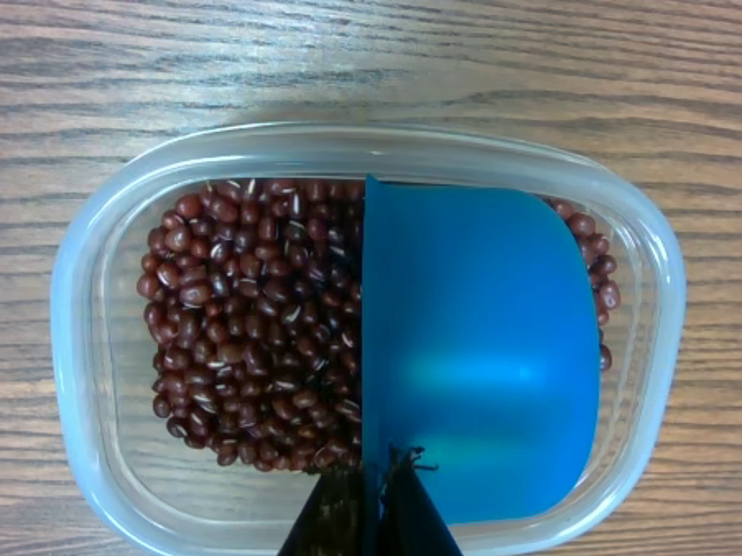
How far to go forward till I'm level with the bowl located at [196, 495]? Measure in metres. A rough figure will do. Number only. 0.10
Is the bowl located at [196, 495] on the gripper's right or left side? left
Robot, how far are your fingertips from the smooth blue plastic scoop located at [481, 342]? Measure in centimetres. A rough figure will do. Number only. 3
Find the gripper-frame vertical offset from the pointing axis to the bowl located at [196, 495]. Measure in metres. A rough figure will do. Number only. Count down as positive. 0.10
